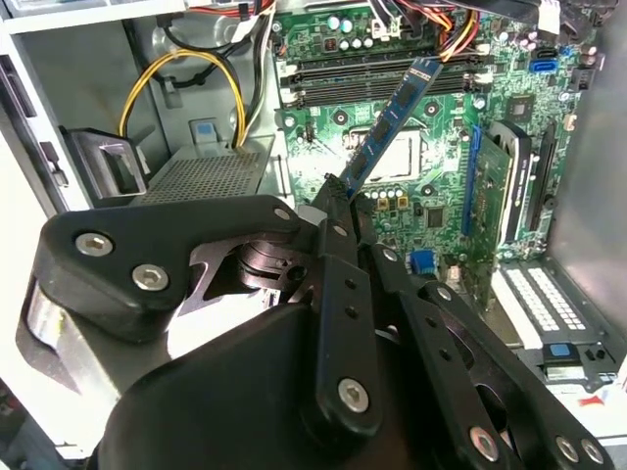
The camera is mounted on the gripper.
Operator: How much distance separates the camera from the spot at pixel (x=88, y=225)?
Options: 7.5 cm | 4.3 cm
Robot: 7.5 cm
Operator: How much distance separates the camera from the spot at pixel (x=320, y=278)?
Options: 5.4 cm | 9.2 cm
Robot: 9.2 cm
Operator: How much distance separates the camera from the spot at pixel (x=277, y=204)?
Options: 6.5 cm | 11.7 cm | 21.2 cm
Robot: 11.7 cm
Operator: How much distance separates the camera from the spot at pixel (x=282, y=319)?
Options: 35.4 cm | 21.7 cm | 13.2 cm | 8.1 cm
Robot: 8.1 cm
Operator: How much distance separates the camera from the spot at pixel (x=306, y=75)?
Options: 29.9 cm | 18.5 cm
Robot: 29.9 cm
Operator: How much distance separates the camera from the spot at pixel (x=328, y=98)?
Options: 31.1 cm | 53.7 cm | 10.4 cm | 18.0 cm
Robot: 31.1 cm
